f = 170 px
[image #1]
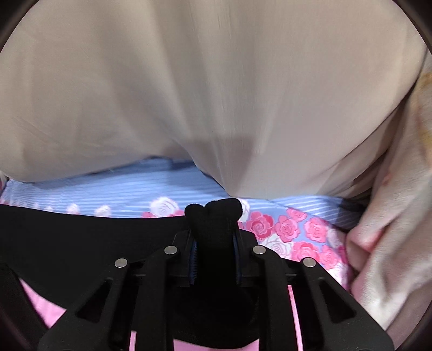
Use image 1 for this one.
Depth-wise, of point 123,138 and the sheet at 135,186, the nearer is point 123,138.
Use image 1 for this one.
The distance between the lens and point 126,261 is 0.06 meters.
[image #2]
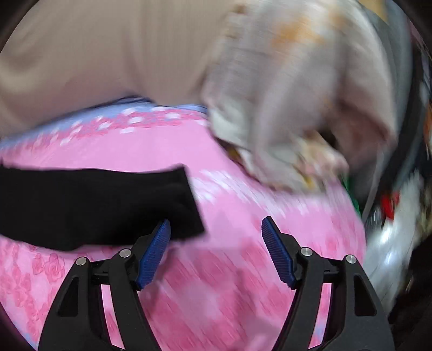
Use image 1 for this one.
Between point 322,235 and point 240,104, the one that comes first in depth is point 240,104.
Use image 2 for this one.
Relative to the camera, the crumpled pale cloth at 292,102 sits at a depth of 0.22 meters.
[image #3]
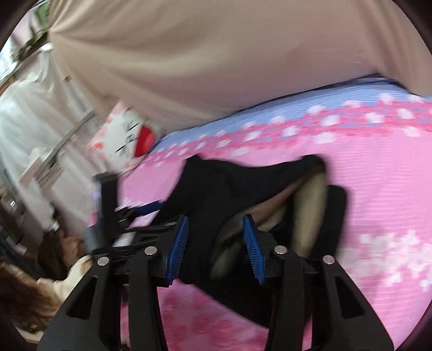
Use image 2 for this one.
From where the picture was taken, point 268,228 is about 0.11 meters away.
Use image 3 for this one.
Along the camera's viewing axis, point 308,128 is 0.29 meters out.
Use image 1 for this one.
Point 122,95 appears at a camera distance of 0.10 meters.
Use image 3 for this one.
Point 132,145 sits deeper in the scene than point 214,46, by 0.51 meters.
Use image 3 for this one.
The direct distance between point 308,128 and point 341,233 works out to 0.22 meters.
